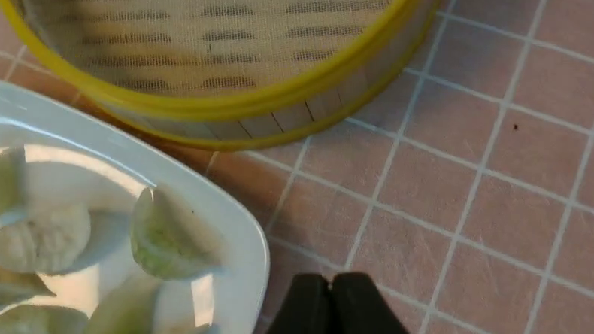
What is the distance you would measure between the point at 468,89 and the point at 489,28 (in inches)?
1.54

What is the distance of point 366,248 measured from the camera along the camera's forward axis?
361 millimetres

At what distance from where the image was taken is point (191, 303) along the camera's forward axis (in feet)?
1.18

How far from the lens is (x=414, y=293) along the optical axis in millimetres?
353

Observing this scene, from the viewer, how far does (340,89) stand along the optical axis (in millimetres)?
340

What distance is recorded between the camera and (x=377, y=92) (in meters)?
0.37

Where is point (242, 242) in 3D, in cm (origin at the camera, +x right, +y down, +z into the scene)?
(-2.8, 3.9, 35.2)

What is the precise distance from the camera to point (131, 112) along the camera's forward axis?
33.6cm

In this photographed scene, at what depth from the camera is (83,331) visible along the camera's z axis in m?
0.36

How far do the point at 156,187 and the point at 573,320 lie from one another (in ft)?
0.74

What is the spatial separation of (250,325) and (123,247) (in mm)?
83

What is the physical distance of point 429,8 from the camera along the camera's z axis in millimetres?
359

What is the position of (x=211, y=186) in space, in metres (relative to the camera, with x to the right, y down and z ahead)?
(-0.045, 0.011, 0.361)

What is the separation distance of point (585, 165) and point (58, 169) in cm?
28.8

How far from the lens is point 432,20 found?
389 millimetres

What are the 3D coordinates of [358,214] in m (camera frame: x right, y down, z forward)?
(0.033, 0.026, 0.366)

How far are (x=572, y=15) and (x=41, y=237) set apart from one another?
1.048 ft

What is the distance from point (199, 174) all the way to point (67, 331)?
0.354 feet
